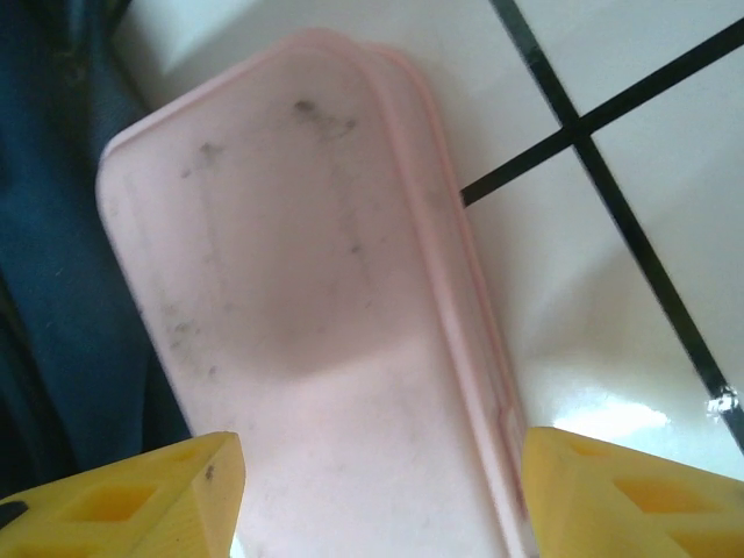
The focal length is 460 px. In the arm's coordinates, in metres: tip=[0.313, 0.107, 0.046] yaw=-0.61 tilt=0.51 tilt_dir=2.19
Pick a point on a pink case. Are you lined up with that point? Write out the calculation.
Pink case: pixel (302, 326)
Spot straight below the gripper: (395, 436)
Offset right in the picture ≈ -0.021 m
Offset up in the picture ≈ 0.022 m
Picture right, in the arm's axes = (cos(yaw), sin(yaw)) = (cos(-0.61), sin(-0.61)) = (0.820, -0.573)
Picture up, in the arm's axes = (-sin(yaw), cos(yaw)) = (0.573, 0.820)
Move = offset right · picture right + offset up · picture up = -0.021 · (0.820, -0.573) + 0.022 · (0.573, 0.820) = (-0.005, 0.030) m
New position = tip + move = (0.313, 0.107) + (-0.005, 0.030) = (0.308, 0.137) m
Distance to move = √((-0.005)² + 0.030²) = 0.030 m
Lined up (within 0.02 m)? 0.030 ≥ 0.02, so no
